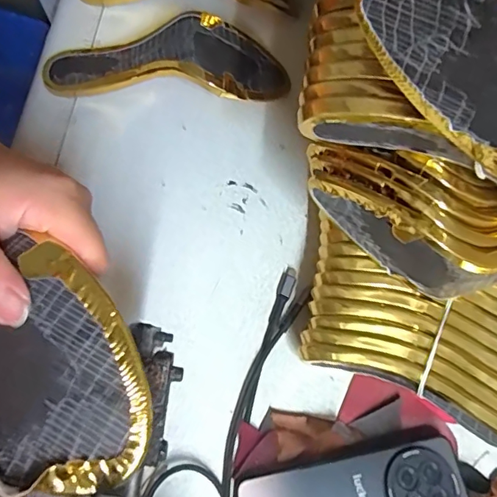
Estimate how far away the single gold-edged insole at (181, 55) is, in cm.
47.2
